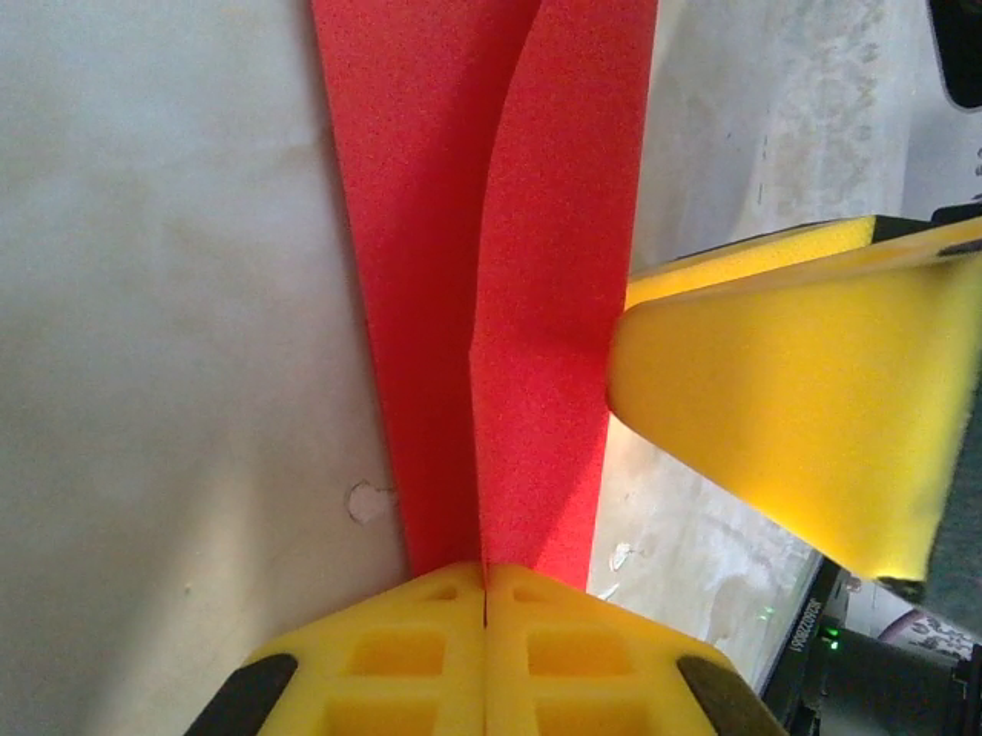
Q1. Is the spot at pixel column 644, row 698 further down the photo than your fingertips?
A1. yes

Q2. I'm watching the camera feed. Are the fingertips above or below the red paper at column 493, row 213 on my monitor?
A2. below

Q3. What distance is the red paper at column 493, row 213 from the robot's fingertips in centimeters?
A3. 5.8 cm

